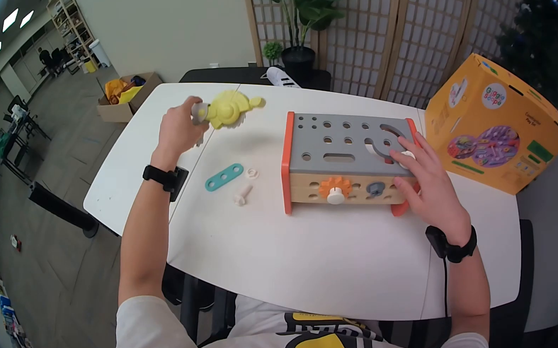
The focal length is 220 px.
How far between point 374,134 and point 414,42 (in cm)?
100.4

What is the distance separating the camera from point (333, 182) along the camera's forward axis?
335mm

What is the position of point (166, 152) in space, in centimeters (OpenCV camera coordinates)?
(-19.3, -3.5, 33.5)

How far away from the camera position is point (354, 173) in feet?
1.08

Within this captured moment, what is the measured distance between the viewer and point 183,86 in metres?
0.76

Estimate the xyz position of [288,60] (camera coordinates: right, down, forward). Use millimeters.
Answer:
(54, -624, 1085)

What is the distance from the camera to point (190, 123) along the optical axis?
372 millimetres

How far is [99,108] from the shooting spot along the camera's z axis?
4.685ft

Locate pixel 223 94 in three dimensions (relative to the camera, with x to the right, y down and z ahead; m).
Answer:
(-0.114, -0.161, 0.413)

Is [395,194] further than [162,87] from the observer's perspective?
No

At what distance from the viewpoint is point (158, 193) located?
12.81 inches

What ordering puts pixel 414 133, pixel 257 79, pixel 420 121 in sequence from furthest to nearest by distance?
pixel 257 79
pixel 420 121
pixel 414 133

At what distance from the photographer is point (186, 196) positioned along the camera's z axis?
0.50 m

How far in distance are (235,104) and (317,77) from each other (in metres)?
0.96

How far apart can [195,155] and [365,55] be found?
1075 millimetres

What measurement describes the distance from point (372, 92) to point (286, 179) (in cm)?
118.1

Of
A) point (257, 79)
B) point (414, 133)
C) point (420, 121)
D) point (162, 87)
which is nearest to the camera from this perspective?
point (414, 133)

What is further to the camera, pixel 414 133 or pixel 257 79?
pixel 257 79

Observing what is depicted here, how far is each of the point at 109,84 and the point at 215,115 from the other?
2.10 metres

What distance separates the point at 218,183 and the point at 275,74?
0.66 metres

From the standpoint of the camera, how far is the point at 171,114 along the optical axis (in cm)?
35.9

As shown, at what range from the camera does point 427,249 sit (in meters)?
0.37
